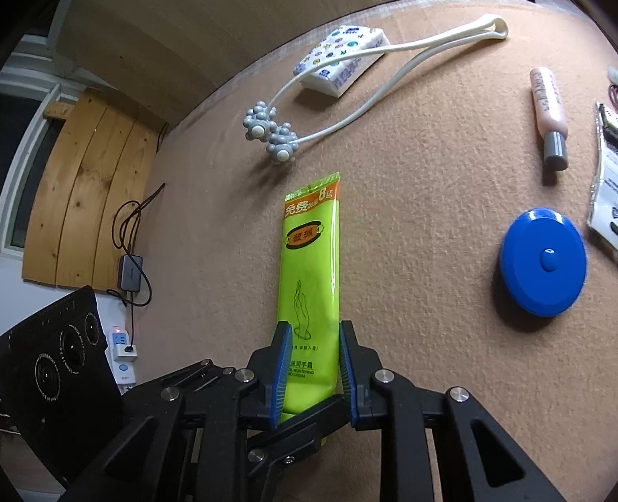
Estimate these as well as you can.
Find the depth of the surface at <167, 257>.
Roughly 30.6 cm

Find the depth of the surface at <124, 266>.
Roughly 35.4 cm

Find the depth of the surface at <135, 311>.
Roughly 37.9 cm

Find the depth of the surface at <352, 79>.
Roughly 16.0 cm

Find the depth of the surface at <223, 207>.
Roughly 23.5 cm

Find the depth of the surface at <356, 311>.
Roughly 13.6 cm

